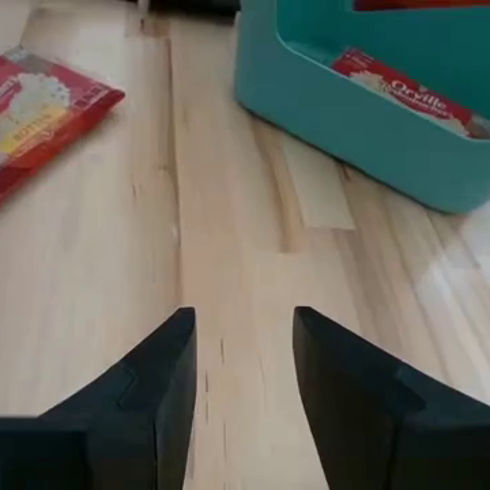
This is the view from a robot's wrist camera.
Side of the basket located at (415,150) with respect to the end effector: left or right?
right
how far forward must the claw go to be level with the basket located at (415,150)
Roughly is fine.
about 23 cm
